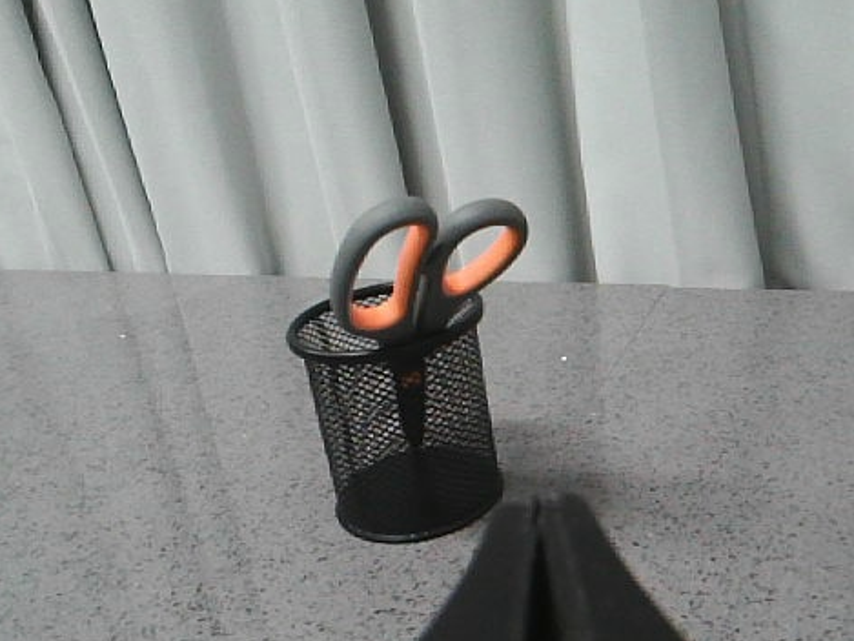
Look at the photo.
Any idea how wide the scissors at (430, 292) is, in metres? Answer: 0.068m
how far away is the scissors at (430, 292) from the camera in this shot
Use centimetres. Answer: 35.7cm
